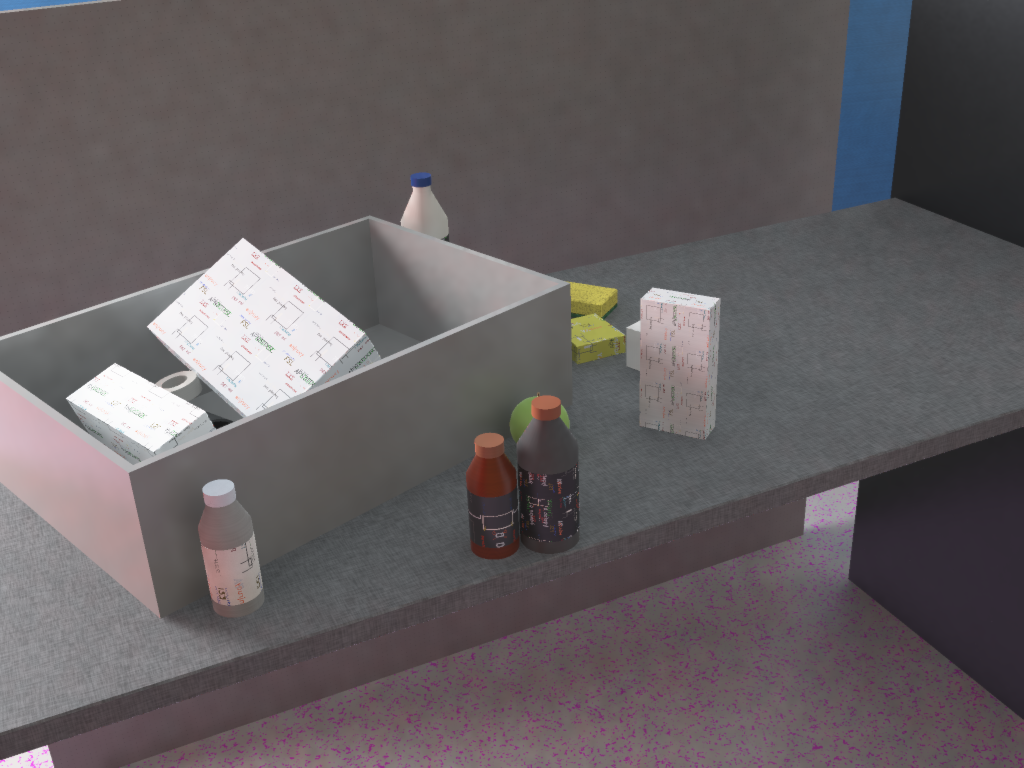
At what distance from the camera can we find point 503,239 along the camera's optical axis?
2.11 metres

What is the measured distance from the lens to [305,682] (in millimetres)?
2319

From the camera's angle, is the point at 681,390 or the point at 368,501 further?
the point at 681,390

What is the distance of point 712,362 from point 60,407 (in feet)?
2.62

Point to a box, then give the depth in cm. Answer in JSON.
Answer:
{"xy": [595, 339], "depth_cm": 164.9}

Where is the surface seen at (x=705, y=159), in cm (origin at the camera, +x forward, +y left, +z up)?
(223.3, -36.6, 42.4)

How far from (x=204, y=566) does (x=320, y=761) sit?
3.723ft

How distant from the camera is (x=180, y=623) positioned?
3.831 feet

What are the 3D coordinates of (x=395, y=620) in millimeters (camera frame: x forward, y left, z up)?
(1182, 117, -237)

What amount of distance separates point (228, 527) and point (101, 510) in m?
0.15

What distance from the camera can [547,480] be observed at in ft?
3.95

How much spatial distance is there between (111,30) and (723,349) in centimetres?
98.5

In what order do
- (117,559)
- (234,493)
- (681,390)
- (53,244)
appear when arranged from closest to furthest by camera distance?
(234,493), (117,559), (681,390), (53,244)

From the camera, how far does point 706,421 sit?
1.44m

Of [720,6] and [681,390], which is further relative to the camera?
[720,6]

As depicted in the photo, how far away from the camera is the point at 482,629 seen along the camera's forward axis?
2.46 m

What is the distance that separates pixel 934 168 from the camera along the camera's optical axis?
6.911ft

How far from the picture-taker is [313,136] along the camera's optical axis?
188.5cm
